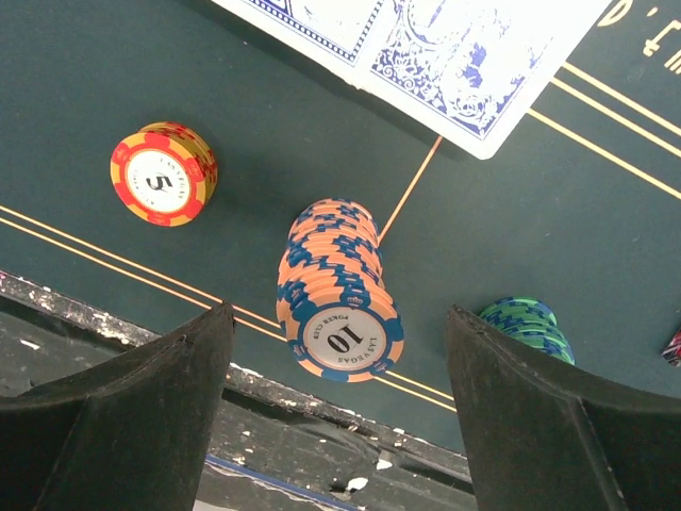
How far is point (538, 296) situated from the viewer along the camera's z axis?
0.672 ft

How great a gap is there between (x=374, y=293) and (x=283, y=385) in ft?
0.50

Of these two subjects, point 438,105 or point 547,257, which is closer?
point 438,105

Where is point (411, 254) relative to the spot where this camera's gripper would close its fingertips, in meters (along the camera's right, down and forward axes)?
(0.035, -0.022, 0.051)

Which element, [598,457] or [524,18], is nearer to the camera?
[598,457]

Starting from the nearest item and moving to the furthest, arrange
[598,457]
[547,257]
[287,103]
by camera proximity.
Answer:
[598,457] < [287,103] < [547,257]

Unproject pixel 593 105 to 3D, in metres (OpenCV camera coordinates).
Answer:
(0.097, -0.059, 0.159)

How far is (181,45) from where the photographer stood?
0.532 feet

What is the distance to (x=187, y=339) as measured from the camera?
109 millimetres

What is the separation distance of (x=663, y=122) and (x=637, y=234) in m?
0.05

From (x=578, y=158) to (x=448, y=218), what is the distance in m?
0.06

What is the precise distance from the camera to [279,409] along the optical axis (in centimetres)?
28.6

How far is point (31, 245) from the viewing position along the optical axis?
0.22 meters

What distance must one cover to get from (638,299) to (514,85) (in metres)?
0.13

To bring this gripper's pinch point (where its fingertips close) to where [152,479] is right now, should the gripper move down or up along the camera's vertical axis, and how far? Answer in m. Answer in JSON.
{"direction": "down", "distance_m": 0.026}

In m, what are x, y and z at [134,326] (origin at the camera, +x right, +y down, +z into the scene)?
(-0.121, 0.039, 0.244)

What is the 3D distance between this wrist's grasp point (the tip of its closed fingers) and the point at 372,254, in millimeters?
29

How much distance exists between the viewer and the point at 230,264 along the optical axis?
0.21 m

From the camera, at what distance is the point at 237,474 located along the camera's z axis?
30.6 cm

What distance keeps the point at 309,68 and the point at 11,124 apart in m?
0.14

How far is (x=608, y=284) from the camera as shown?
7.80 inches

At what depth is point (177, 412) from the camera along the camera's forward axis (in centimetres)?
9.8

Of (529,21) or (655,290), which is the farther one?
(655,290)

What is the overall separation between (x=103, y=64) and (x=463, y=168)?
15.4cm

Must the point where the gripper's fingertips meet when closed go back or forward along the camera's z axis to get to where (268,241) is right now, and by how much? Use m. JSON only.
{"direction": "forward", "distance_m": 0.054}

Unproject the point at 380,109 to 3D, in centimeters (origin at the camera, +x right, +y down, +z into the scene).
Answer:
(1.6, -6.1, 16.8)

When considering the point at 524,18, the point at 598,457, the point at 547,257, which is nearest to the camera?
the point at 598,457
